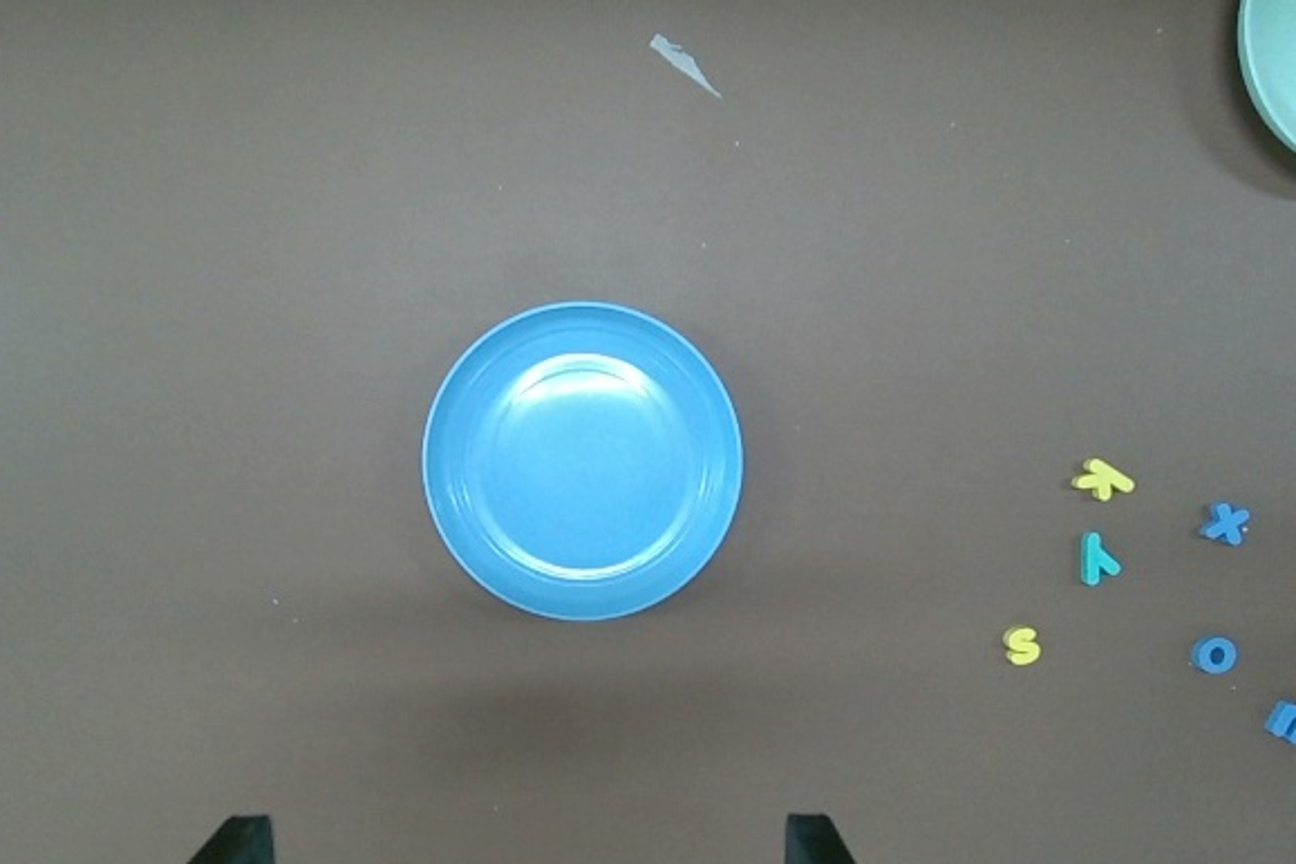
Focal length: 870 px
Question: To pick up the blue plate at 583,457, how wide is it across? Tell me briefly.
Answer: That'd be about 197 millimeters.

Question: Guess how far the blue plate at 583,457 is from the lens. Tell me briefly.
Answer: It's roughly 552 millimeters from the lens.

